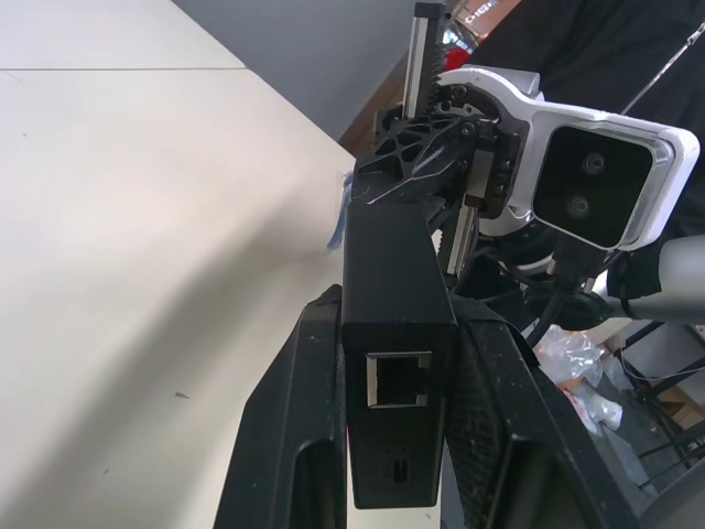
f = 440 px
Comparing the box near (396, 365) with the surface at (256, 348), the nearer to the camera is the box near (396, 365).
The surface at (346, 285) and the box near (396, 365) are 1.7 cm apart.
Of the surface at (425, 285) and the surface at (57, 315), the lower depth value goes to the surface at (425, 285).
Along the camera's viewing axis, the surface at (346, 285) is 7.9 cm out.
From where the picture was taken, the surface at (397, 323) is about 7.0 cm away.
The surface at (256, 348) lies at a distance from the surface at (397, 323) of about 21.2 cm.
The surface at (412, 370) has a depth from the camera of 7.4 cm.
